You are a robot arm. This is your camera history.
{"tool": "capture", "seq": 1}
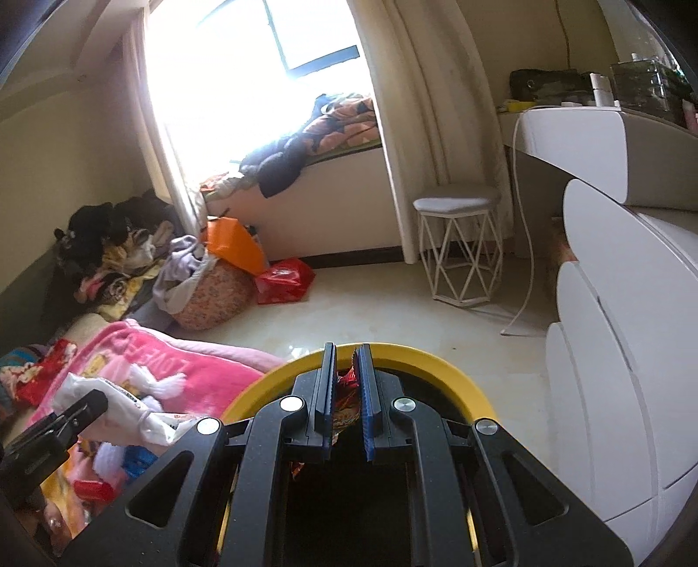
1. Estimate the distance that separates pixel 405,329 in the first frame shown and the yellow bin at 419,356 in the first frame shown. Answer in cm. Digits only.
81.6
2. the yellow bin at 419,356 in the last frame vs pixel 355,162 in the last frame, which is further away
pixel 355,162 in the last frame
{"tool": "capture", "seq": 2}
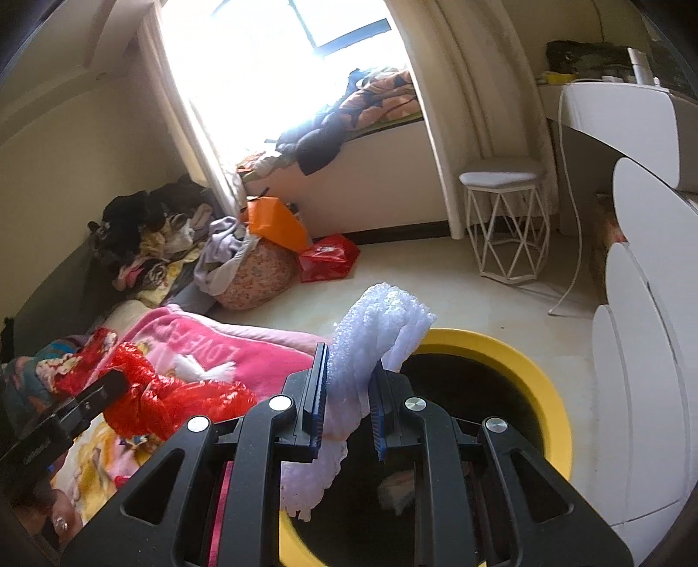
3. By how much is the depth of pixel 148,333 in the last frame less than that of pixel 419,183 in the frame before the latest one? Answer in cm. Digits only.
41.9
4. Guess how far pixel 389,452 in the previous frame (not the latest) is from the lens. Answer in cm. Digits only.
6.3
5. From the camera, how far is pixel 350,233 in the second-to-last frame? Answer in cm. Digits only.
149.7
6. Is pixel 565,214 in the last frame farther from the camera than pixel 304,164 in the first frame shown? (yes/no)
No
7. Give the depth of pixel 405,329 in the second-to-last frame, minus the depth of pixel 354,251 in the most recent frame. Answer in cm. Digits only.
-55.5
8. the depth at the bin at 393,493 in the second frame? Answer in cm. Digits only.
27.7
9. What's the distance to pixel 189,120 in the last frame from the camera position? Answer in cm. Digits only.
133.2
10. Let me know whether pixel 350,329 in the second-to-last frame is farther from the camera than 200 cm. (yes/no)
No
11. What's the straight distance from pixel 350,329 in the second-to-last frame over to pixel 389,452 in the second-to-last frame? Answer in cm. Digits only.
109.2
